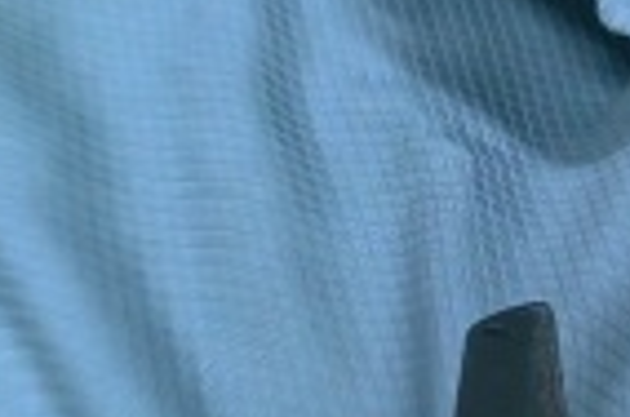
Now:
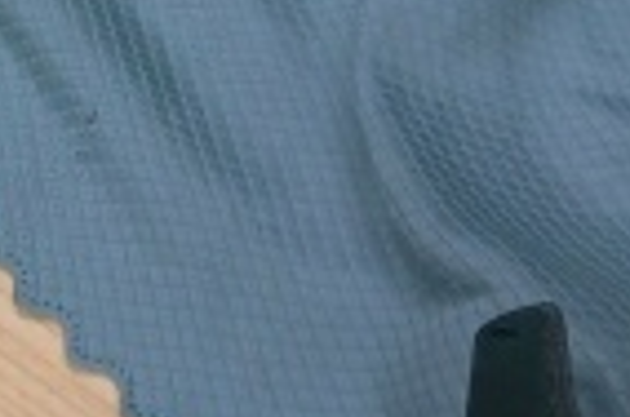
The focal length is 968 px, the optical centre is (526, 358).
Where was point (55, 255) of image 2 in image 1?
out of view
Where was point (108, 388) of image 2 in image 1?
out of view
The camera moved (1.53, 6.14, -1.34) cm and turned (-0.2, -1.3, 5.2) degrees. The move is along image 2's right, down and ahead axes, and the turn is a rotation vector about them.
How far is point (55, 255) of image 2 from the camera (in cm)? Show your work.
Same point in image 1: out of view, so can't triangulate
Depth by eye ≈ 15.4 cm
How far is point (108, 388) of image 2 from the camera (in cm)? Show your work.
Same point in image 1: out of view, so can't triangulate
Depth by eye ≈ 14.5 cm
